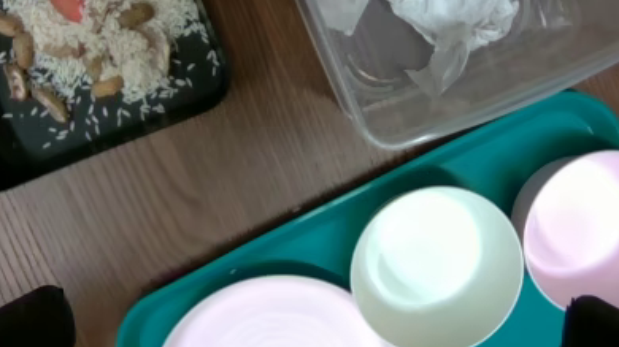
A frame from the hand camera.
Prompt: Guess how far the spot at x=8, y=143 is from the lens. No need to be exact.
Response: about 360 mm

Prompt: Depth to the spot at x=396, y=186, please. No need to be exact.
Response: about 387 mm

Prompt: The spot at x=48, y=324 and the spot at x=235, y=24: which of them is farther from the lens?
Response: the spot at x=235, y=24

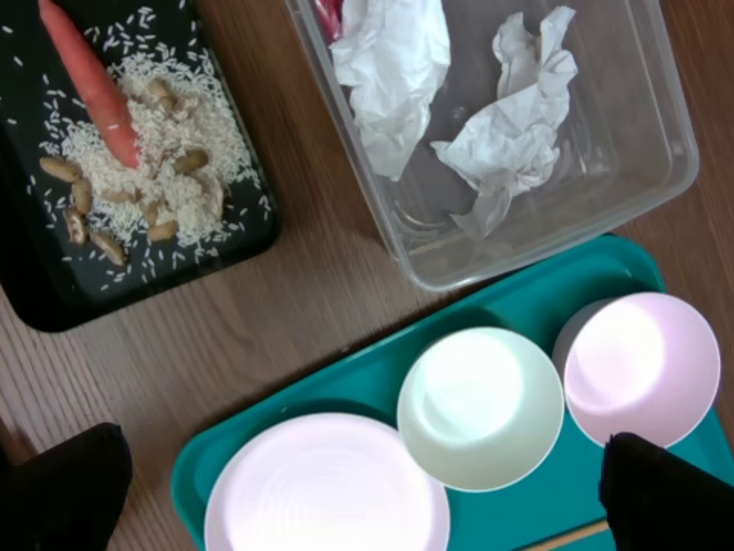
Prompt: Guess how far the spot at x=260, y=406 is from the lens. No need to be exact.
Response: about 372 mm

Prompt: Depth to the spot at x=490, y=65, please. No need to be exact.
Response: about 362 mm

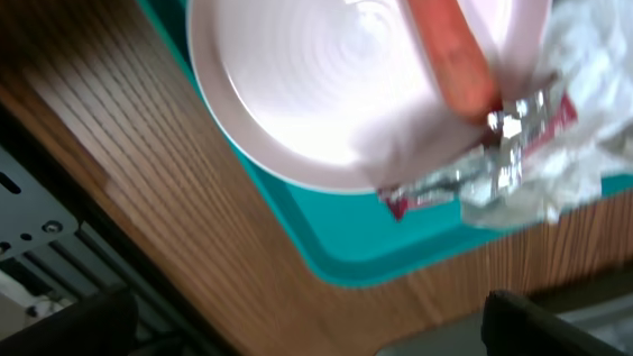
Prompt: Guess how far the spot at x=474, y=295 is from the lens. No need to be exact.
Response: about 371 mm

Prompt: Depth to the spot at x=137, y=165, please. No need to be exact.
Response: about 231 mm

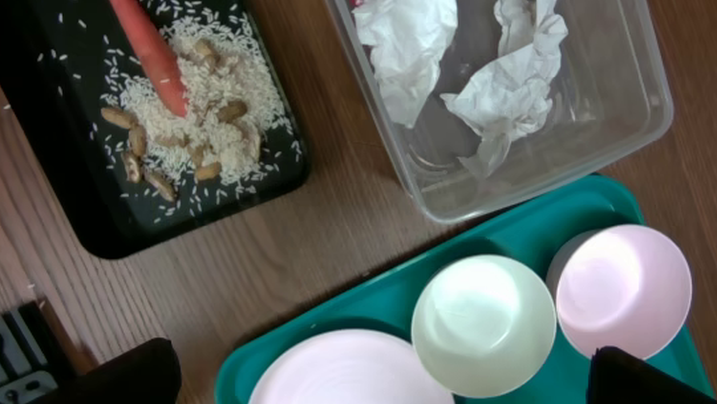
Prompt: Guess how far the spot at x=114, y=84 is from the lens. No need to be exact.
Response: about 358 mm

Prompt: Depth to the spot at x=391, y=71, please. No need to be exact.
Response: about 320 mm

